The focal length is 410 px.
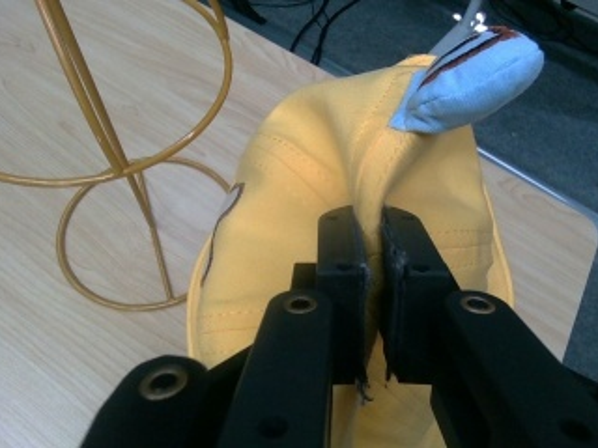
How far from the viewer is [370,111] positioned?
122 millimetres

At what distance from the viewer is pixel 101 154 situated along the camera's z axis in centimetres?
42.0

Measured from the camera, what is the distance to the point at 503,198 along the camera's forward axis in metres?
0.428

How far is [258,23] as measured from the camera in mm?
1486

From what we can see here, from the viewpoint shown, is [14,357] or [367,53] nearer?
[14,357]

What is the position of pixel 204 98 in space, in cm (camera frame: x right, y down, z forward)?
(-10.6, -14.3, 46.6)

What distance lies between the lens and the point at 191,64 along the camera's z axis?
19.30 inches

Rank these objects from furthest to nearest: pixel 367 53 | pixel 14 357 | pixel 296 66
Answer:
pixel 367 53 > pixel 296 66 > pixel 14 357

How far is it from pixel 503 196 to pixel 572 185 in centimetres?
102.3

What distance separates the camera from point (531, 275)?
38.5 cm

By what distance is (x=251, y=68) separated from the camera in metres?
0.495

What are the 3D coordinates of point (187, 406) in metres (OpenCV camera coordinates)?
(-0.015, 0.024, 0.055)

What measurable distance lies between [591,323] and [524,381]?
121.8 cm

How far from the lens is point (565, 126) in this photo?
1.346 meters

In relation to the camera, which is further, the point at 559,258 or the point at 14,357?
the point at 559,258

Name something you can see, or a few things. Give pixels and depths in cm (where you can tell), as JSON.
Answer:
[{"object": "yellow hat", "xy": [350, 159], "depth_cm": 12.2}, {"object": "gold wire stand", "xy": [114, 167]}]

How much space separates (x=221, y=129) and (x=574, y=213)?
0.397 m

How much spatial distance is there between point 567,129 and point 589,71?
372 mm
